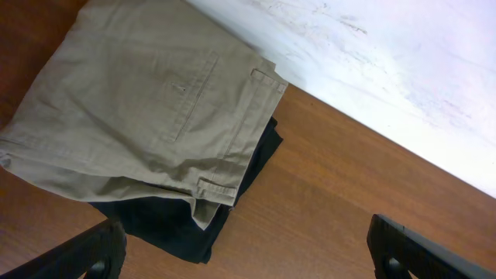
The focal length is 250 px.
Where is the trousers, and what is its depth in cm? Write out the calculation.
Location: (132, 116)
Edges: (45, 64), (250, 158)
Size in the image = sqrt((250 - 45)^2 + (158 - 64)^2) = 226 px
Physical size: about 28.1 cm
Depth = focal length * physical size / size in the image = 250 * 28.1 / 226 = 31.1 cm
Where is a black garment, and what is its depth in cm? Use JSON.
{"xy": [174, 225], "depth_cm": 33.5}
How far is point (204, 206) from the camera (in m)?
0.326
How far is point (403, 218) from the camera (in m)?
0.465
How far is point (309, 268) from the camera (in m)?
0.401
